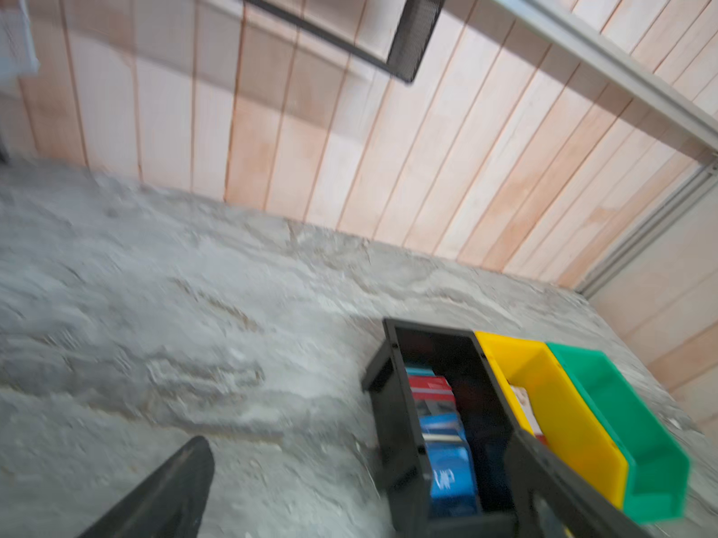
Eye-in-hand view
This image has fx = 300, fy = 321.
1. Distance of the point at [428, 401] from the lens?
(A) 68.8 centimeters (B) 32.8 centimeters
(B)
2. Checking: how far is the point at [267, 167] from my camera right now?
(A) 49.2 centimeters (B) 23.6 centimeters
(A)
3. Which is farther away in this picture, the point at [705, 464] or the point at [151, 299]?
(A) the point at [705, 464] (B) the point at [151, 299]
(A)
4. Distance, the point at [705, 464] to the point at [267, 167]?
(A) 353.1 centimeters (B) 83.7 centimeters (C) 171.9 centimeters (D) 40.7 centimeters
(B)
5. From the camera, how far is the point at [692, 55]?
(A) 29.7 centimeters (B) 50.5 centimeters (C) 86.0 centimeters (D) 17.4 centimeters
(B)
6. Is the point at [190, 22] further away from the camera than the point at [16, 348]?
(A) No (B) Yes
(B)
